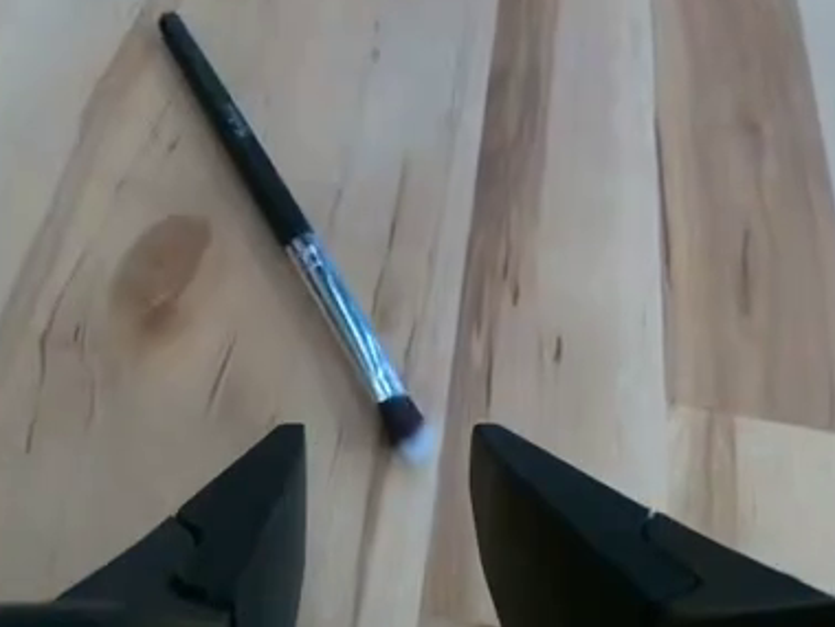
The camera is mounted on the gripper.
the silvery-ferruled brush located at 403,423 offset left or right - right: 0.4 cm
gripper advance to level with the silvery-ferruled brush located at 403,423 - 2.7 cm
